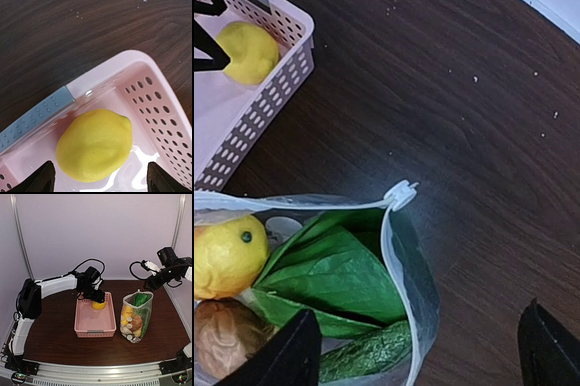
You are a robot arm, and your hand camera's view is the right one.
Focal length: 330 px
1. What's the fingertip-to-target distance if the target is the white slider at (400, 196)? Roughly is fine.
The gap is 8 cm.
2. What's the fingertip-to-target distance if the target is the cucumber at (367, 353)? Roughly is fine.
The gap is 8 cm.
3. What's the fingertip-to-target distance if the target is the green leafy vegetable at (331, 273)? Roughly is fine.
The gap is 9 cm.
